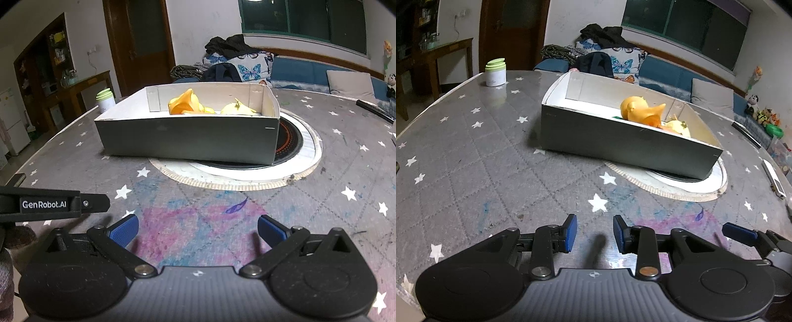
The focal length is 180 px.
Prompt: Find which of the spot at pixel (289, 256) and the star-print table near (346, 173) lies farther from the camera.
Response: the star-print table near (346, 173)

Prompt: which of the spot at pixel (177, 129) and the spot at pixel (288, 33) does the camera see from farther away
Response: the spot at pixel (288, 33)

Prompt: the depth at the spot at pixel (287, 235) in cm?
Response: roughly 8.9 centimetres

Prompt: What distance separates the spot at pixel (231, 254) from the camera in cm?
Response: roughly 15.0 centimetres

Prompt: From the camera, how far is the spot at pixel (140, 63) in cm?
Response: roughly 215.1 centimetres

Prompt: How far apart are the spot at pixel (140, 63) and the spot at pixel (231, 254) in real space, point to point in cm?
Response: roughly 268.1 centimetres

